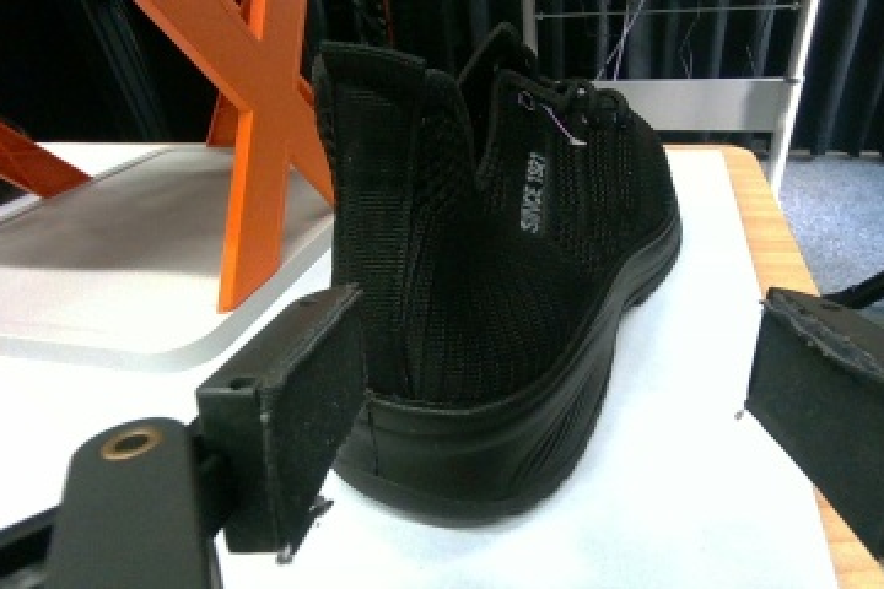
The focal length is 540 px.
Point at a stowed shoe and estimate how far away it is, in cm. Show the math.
Position in the image: (507, 239)
Edges: (491, 36), (516, 509)
Size in the image = sqrt((516 - 491)**2 + (509 - 36)**2) = 474 px
True size ~ 15.9 cm
Depth = focal length * true size / size in the image = 540 * 15.9 / 474 = 18.1 cm
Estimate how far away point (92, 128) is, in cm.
156.6
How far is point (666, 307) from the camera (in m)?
0.240
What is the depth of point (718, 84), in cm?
154.0
